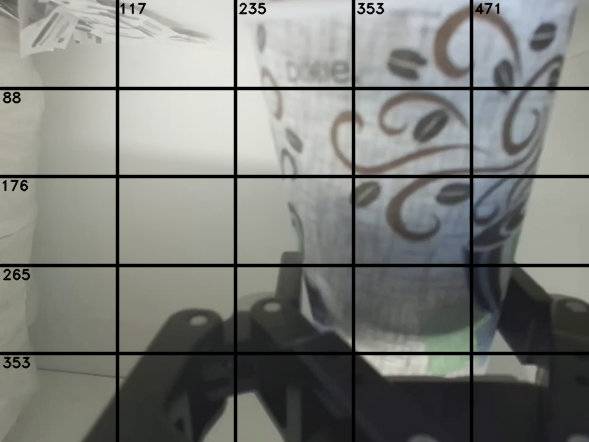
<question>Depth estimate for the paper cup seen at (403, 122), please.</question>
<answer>9.3 centimetres.</answer>
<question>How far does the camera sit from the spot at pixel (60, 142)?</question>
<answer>35.2 centimetres.</answer>
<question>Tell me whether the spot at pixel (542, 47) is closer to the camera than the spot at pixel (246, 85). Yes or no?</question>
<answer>Yes.</answer>
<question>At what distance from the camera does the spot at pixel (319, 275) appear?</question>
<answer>12.9 centimetres.</answer>
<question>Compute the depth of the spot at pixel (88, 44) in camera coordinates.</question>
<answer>33.2 centimetres.</answer>
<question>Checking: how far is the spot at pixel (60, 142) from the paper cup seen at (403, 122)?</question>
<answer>33.1 centimetres.</answer>
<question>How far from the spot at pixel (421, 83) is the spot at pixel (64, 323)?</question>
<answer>39.4 centimetres.</answer>
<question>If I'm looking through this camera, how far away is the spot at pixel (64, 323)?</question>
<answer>39.3 centimetres.</answer>
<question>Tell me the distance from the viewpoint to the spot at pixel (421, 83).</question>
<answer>8.8 centimetres.</answer>
